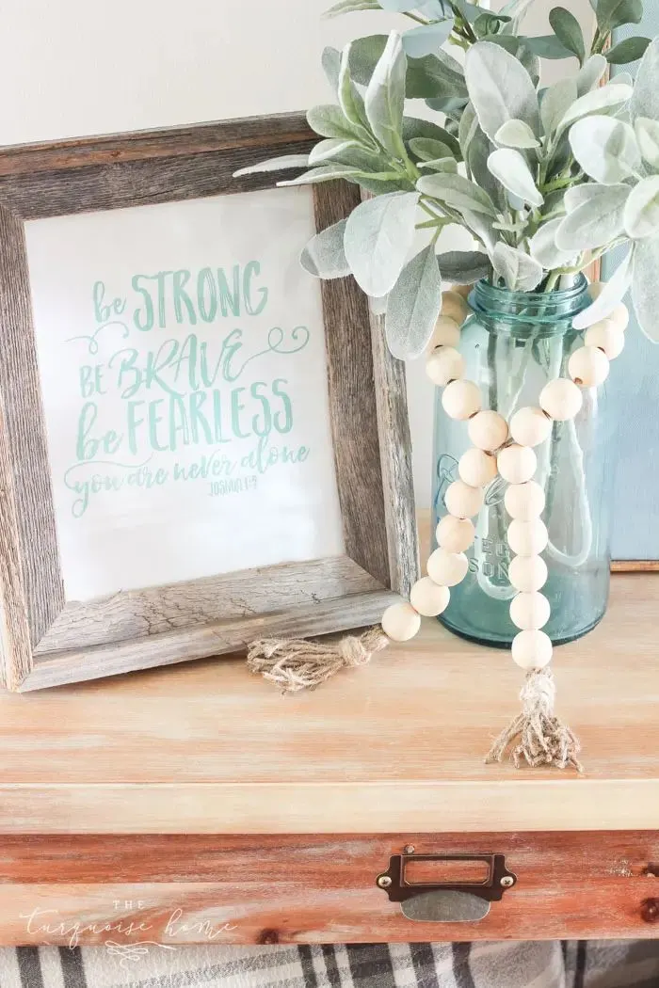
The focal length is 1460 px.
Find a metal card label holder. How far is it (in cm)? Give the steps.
Pixel: (445, 891)
Edges: (378, 887), (512, 887)
Span in the image = 512 - 378 = 134 px
Real span ~ 8.3 cm
Distance = focal length * real span / span in the image = 1460 * 8.3 / 134 = 90.4 cm
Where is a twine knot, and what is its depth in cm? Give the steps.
Pixel: (312, 658)
Edges: (248, 668), (388, 644)
Span in the image = sqrt((388 - 248)**2 + (668 - 644)**2) = 142 px
Real span ~ 9.1 cm
Distance = focal length * real span / span in the image = 1460 * 9.1 / 142 = 93.6 cm
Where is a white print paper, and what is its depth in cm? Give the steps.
Pixel: (183, 390)
Edges: (174, 203), (192, 577)
Span in the image = sqrt((192 - 174)**2 + (577 - 203)**2) = 374 px
Real span ~ 23.4 cm
Distance = focal length * real span / span in the image = 1460 * 23.4 / 374 = 91.3 cm
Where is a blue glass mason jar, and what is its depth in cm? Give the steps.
Pixel: (563, 469)
Edges: (522, 294), (554, 644)
Span in the image = sqrt((554 - 522)**2 + (644 - 294)**2) = 351 px
Real span ~ 22.4 cm
Distance = focal length * real span / span in the image = 1460 * 22.4 / 351 = 93.2 cm
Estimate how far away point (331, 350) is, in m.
0.935
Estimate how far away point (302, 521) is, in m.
0.953
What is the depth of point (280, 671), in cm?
92.1
